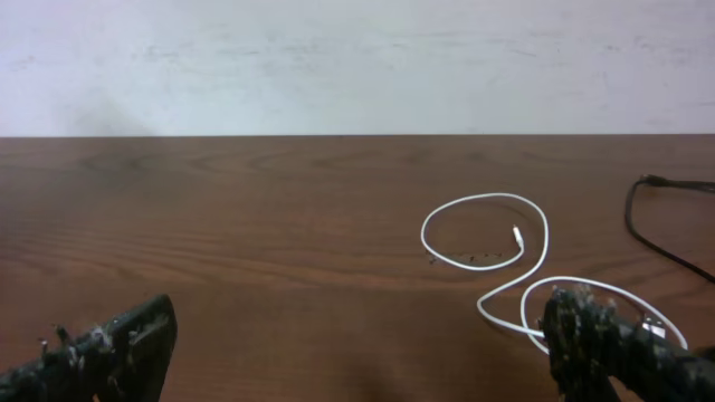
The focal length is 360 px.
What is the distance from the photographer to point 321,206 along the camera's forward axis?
1.443 ft

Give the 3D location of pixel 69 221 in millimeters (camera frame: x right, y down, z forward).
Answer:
(-351, 28, 443)

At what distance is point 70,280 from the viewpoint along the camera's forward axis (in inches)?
13.93

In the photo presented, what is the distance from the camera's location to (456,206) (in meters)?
0.423

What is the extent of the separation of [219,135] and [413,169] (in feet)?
1.197

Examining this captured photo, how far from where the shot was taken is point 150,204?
0.465 m

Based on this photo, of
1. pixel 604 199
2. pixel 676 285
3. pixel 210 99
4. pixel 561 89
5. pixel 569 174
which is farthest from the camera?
pixel 210 99

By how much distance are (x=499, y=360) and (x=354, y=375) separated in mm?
105

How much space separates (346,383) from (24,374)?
22.0 cm

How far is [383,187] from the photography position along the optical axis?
47.0 centimetres

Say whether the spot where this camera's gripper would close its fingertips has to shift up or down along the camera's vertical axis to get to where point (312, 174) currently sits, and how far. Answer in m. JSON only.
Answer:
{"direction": "up", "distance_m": 0.069}

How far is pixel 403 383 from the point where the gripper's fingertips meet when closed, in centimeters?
18.3

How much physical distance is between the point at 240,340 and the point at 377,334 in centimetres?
10.8

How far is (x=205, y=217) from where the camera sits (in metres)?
0.435

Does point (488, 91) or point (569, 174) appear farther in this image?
point (488, 91)

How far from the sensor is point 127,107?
64.2cm

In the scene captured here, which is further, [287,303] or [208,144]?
[208,144]

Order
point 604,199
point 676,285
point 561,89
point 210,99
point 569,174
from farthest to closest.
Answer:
1. point 210,99
2. point 561,89
3. point 569,174
4. point 604,199
5. point 676,285

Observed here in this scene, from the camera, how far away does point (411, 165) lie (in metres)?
0.513

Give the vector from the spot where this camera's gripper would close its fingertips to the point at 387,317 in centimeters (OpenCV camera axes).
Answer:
(2.7, 6.2, 20.1)

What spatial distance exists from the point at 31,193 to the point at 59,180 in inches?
1.52

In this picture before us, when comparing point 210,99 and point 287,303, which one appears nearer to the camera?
point 287,303

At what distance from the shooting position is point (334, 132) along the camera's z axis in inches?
24.62

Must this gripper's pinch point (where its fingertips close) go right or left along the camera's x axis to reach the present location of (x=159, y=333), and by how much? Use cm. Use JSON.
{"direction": "left", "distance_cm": 4.7}

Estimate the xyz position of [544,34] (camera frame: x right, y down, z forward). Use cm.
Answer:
(27.0, -23.5, 51.0)

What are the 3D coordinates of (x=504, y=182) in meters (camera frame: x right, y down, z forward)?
(0.191, -0.021, 0.460)

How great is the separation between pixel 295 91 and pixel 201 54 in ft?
0.523
